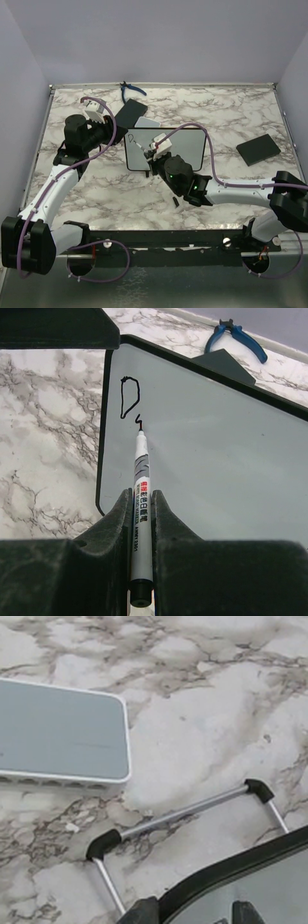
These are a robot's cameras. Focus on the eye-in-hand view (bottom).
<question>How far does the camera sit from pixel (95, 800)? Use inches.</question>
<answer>15.5 in.</answer>
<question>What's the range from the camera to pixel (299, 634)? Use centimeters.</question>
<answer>55.3 cm.</answer>
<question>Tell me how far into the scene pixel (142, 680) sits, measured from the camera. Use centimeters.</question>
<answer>45.9 cm.</answer>
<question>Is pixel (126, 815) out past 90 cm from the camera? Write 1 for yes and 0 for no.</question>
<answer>0</answer>
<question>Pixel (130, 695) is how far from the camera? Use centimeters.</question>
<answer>44.8 cm.</answer>
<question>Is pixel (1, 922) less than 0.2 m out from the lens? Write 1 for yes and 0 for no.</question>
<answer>0</answer>
